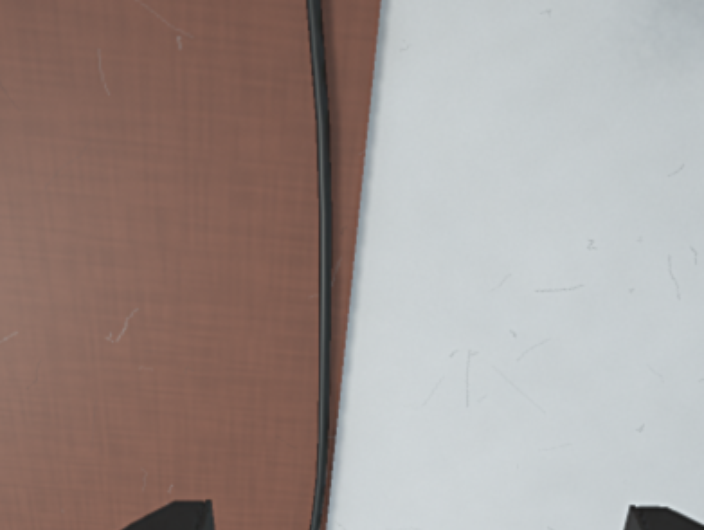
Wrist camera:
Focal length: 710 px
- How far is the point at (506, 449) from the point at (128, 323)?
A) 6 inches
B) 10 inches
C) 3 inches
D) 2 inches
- A)
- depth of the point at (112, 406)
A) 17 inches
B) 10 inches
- B)
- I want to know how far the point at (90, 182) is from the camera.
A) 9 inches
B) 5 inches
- A)
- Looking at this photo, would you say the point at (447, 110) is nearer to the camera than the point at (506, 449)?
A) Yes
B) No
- A)
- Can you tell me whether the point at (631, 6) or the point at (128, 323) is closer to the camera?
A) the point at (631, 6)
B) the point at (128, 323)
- A)
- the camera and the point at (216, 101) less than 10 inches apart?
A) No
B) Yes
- B)
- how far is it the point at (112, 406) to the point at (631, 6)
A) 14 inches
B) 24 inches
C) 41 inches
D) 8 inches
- D)
